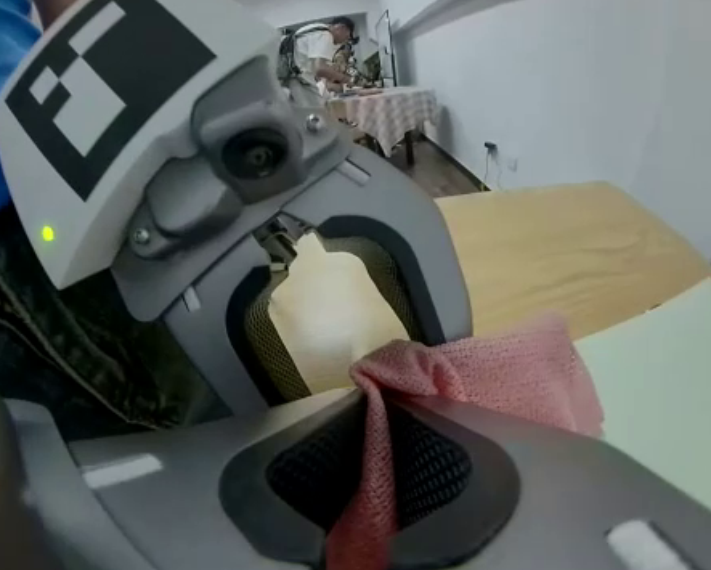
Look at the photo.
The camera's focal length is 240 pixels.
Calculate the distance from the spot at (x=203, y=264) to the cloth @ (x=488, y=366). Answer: 5 inches.
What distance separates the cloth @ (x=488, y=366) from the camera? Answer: 3 inches.
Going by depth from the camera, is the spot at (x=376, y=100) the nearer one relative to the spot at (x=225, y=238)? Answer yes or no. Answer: No.
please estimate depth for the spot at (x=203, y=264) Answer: 4 inches.
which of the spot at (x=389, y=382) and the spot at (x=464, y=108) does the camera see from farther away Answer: The spot at (x=464, y=108).
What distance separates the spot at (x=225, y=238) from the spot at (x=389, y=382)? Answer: 4 inches.
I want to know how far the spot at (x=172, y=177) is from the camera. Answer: 3 inches.
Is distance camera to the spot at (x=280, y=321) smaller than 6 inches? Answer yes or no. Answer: No.
